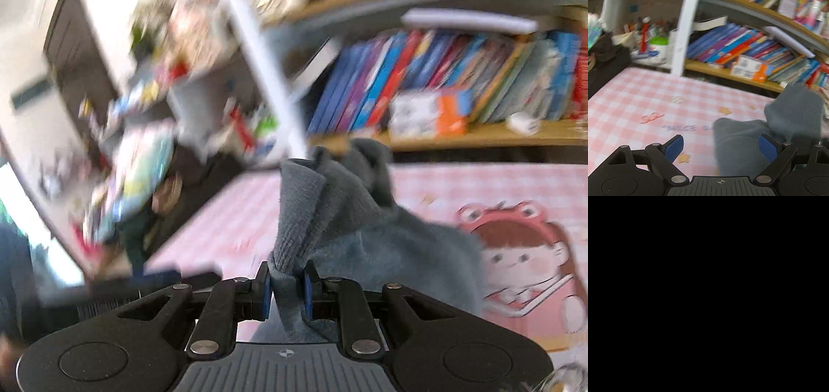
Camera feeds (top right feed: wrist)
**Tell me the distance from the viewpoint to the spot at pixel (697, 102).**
16.1 inches

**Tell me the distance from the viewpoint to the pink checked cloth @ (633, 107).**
12.8 inches

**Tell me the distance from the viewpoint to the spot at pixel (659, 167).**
2.7 inches

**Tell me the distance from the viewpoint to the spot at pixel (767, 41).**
20.7 inches

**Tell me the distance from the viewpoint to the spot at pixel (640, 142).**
9.8 inches

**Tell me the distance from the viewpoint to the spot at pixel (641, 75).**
18.0 inches

